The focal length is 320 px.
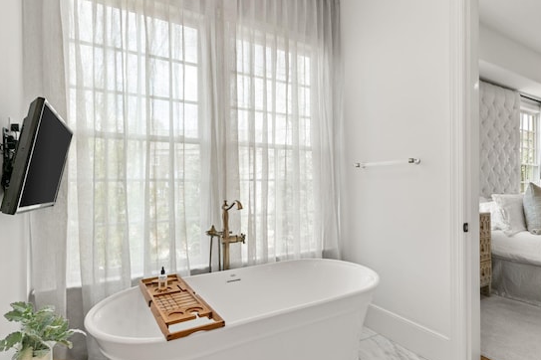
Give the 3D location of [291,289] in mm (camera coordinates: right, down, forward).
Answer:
(151, 782, 2269)

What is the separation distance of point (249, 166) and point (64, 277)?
1307 mm

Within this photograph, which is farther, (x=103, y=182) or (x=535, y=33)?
(x=535, y=33)

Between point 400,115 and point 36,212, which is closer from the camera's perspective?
point 36,212

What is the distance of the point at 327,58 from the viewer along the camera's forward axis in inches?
109

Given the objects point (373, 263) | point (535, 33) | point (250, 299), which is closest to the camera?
point (250, 299)

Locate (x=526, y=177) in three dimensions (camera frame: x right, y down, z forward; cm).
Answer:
(372, -4, 452)

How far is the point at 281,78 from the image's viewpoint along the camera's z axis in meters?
2.54

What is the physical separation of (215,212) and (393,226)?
1.32 meters

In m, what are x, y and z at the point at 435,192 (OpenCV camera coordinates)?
(1.08, 0.08, 2.06)

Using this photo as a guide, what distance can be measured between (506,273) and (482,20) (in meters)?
2.60

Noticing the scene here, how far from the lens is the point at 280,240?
2.54 metres

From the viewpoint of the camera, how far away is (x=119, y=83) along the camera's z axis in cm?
195

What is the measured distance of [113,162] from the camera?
1937 mm

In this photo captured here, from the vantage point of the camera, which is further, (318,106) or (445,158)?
(318,106)

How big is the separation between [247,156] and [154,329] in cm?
126

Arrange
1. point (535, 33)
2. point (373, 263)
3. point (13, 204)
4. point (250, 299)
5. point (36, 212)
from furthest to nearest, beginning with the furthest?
1. point (535, 33)
2. point (373, 263)
3. point (250, 299)
4. point (36, 212)
5. point (13, 204)

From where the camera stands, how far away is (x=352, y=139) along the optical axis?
8.99 feet

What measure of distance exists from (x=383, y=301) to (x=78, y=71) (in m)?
2.58

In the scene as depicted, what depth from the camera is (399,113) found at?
7.59 ft

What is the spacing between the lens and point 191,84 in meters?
2.19

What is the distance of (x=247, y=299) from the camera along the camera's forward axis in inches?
84.2

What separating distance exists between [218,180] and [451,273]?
1627 millimetres
